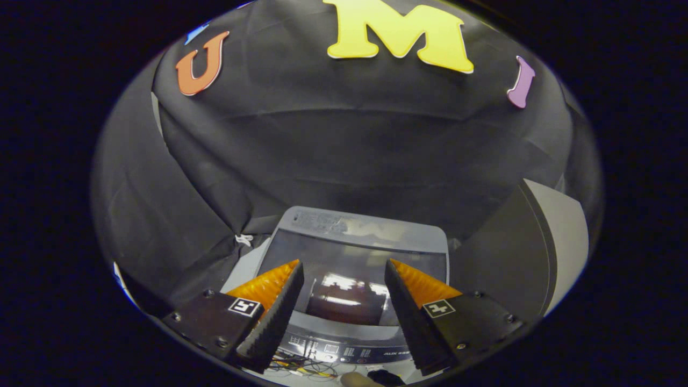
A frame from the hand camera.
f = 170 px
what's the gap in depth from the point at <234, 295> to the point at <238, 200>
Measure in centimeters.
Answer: 73.7 cm
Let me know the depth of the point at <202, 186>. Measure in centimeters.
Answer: 64.5 cm
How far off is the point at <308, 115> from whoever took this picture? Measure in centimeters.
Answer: 43.1 cm
